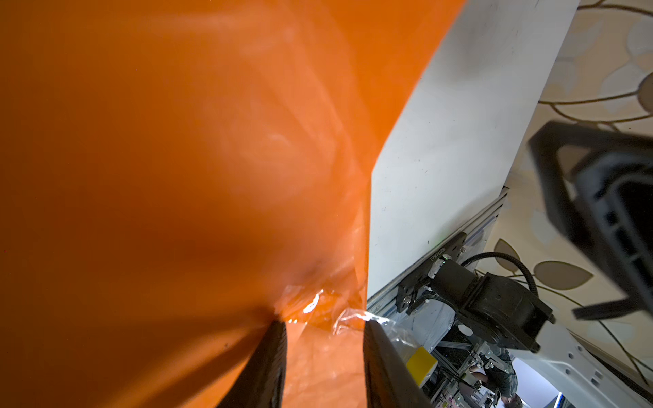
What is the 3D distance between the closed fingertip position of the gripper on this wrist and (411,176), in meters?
0.190

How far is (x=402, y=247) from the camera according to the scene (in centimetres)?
30.5

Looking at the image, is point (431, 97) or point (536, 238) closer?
point (431, 97)

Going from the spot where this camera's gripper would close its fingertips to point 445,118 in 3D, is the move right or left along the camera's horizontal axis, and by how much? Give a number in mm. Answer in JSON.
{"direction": "right", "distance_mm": 125}

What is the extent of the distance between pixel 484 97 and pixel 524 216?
1.357 ft

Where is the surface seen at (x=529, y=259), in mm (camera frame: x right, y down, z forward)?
(501, 131, 558)

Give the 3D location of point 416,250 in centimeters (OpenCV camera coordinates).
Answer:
(13.5, 6.6, 33.9)

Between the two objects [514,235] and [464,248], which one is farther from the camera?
[514,235]

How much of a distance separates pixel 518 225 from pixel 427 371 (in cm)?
41.6

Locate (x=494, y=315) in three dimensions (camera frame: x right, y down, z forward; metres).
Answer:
(0.230, 0.144, 0.309)

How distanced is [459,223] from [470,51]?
0.280 meters

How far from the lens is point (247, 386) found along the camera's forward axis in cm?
6.1

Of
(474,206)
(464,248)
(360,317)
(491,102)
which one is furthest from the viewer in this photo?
(464,248)

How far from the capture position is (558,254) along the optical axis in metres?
0.510

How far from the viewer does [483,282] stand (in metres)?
0.345

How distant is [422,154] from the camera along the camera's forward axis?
0.238 meters

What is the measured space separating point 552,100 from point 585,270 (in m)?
0.342

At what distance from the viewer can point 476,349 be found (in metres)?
0.333

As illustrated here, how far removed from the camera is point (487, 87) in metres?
0.265

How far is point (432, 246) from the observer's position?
14.89 inches

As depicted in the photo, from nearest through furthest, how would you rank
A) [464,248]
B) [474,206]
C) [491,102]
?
[491,102]
[474,206]
[464,248]

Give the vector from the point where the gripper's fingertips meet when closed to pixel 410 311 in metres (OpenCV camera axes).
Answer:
(0.160, 0.139, 0.330)

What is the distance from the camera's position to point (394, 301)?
36.7 centimetres

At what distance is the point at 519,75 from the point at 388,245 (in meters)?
0.286

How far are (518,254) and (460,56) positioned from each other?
57.1cm

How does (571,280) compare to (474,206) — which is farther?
(571,280)

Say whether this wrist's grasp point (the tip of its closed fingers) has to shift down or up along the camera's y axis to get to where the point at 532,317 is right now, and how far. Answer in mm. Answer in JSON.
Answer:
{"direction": "down", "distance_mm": 94}
